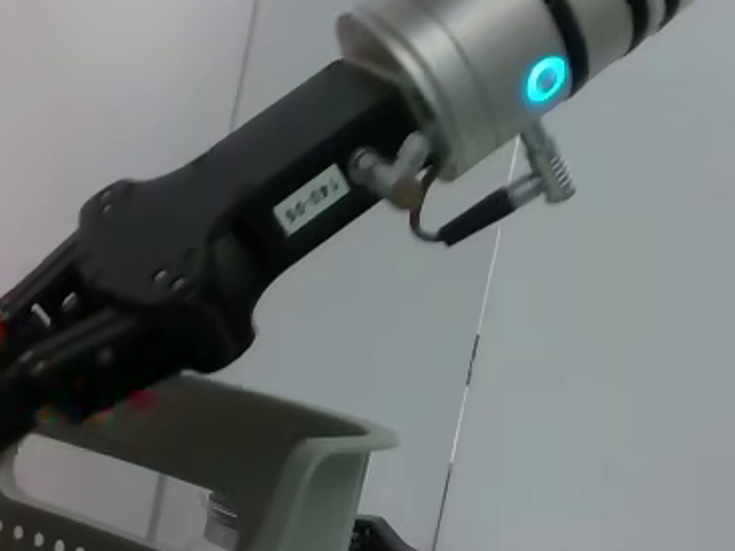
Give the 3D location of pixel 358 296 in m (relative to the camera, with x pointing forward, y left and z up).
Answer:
(0.827, 0.006, -0.014)

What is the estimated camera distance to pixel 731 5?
922mm

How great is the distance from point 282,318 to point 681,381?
340mm

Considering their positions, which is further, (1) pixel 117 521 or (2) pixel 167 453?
(1) pixel 117 521

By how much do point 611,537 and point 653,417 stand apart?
100 millimetres

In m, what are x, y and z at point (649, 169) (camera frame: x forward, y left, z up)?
(0.943, -0.219, 0.082)

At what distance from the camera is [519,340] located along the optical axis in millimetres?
985

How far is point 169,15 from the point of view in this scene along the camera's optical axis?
0.614 metres

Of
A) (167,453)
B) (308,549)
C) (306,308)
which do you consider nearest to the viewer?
(308,549)

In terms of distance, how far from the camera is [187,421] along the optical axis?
1.429 ft

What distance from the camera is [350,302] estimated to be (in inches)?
32.31

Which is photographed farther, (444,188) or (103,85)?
(444,188)

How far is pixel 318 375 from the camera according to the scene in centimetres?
80.0

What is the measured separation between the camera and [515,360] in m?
0.985

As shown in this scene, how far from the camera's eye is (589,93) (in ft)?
3.188

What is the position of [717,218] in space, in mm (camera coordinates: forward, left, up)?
(915, -264, 43)

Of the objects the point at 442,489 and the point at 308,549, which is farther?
the point at 442,489

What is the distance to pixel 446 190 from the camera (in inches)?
35.67

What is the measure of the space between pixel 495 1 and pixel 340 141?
0.060m

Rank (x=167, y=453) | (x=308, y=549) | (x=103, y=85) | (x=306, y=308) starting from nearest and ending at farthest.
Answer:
(x=308, y=549) → (x=167, y=453) → (x=103, y=85) → (x=306, y=308)

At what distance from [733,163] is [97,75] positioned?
52.0 cm

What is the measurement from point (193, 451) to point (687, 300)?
0.577m

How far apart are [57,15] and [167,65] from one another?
74 mm
